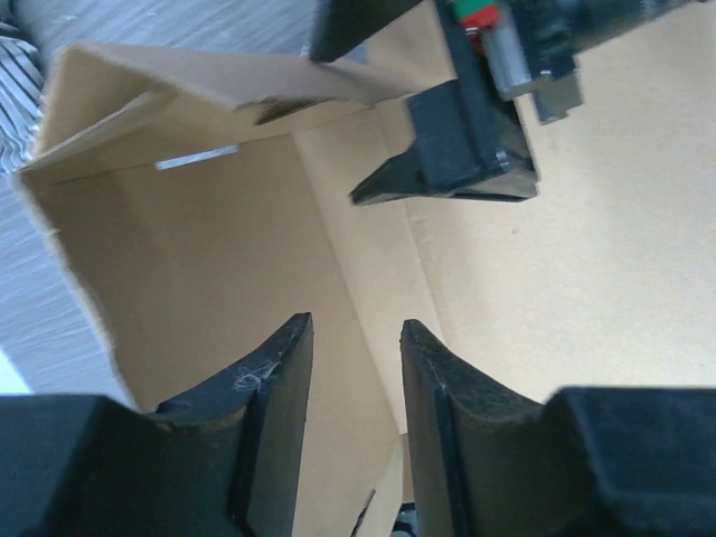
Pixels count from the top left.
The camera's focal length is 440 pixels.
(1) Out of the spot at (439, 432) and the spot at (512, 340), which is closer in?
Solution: spot at (439, 432)
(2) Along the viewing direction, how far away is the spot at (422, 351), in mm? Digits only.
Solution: 107
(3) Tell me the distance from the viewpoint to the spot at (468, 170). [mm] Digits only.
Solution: 93
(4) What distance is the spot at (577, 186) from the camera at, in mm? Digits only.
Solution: 276
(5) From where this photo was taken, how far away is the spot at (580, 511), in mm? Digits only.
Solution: 36
